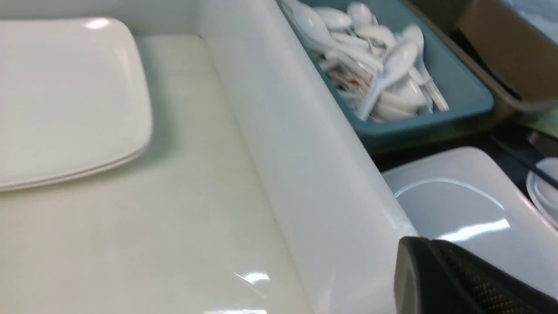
Tell me how far into the scene the plate @ (x=461, y=209) sits, measured from the camera.
=> ~48.8 centimeters.
From this vantage point, how far off is point (x=324, y=138)?
=> ~32.7 centimeters.
Is it more than 60 centimeters from the camera to point (x=326, y=191)? (yes/no)
=> No.
How far would I have to move to get from point (x=243, y=94) to the plate @ (x=461, y=209) in a straight line?
=> ~30.2 centimeters.
Please report the distance between the lens and point (x=386, y=232).
=> ~27.2 centimeters.
Which object, point (x=223, y=274) or point (x=243, y=94), has more distance to the camera?
=> Point (x=243, y=94).
Check whether the distance from the camera to point (x=75, y=244) exceeds 80 centimeters. (yes/no)
=> No.
How far are point (x=386, y=232) and point (x=223, y=274) from each other?
=> ~16.4 centimeters.
